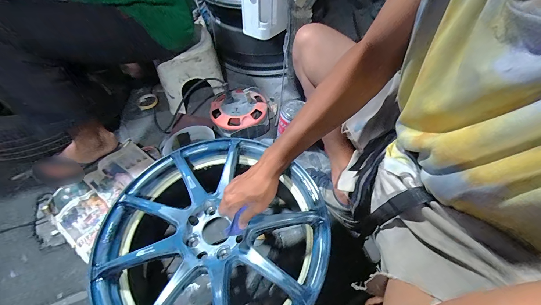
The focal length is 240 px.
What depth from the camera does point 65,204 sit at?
0.630 m

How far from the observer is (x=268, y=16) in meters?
0.667

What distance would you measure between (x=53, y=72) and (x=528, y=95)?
0.819 m

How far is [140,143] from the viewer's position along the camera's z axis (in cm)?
81.7

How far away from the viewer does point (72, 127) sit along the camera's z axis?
0.716 metres

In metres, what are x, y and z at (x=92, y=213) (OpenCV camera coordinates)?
(-0.478, 0.164, 0.635)

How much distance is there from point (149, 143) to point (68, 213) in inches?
11.61

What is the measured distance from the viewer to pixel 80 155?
735 mm

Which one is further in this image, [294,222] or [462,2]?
[294,222]

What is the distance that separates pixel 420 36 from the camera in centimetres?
27.4

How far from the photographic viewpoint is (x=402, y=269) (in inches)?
12.33

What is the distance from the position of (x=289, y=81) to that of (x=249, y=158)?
1.280ft

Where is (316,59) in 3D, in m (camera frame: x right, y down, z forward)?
(0.102, -0.207, 0.530)

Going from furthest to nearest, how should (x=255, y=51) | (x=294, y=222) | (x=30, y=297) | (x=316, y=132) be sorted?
1. (x=255, y=51)
2. (x=30, y=297)
3. (x=294, y=222)
4. (x=316, y=132)

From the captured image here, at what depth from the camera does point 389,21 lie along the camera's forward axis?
30.4cm

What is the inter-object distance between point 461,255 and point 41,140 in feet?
3.331

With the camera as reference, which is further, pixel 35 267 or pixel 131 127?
pixel 131 127

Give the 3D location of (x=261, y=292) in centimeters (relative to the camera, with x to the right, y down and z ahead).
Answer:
(-2.0, 31.1, 52.9)

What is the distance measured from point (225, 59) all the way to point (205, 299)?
2.898ft

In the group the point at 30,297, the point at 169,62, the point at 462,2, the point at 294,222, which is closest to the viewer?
the point at 462,2

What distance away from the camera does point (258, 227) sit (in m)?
0.451

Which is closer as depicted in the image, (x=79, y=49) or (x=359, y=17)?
(x=79, y=49)

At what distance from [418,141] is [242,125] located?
0.574 m
